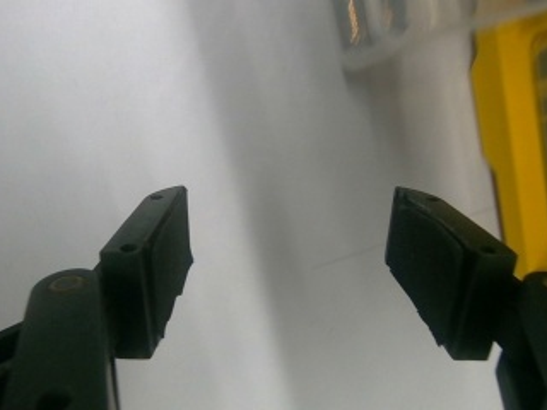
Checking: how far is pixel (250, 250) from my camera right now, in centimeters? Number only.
20.2
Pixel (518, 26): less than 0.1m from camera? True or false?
False.
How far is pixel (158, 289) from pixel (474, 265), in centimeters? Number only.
6.3
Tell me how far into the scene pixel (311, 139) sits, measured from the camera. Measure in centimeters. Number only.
19.5
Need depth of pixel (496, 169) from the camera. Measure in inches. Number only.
8.0
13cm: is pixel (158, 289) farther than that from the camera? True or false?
False.
